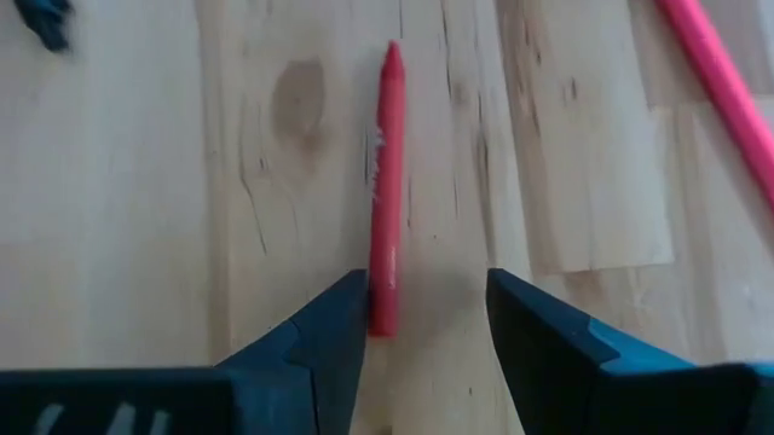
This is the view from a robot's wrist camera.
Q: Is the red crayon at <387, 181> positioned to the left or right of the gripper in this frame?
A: Hmm, left.
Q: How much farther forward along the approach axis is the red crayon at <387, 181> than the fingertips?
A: That'd be 0.6 inches.
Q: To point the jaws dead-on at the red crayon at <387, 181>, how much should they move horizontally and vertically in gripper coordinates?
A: It's 0.5 inches to the left and 1.0 inches up.
